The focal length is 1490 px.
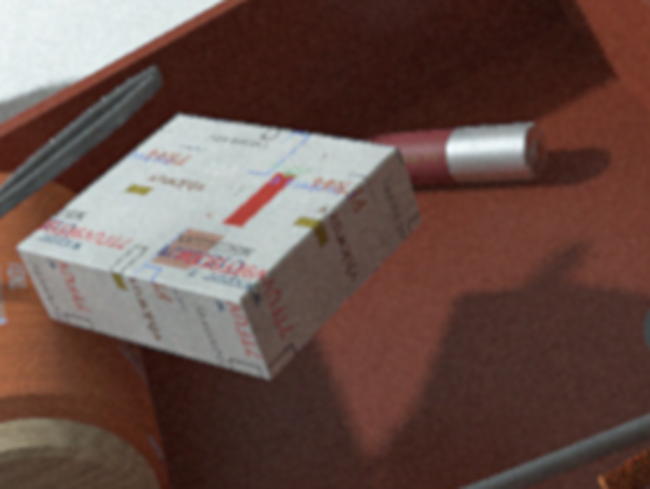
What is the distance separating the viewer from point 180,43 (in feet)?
1.72

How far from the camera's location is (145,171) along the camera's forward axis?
1.448ft

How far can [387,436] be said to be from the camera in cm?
44.2

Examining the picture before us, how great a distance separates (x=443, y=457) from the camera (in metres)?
0.43

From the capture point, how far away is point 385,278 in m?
0.49

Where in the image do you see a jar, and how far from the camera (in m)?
[8,441], 0.396 m
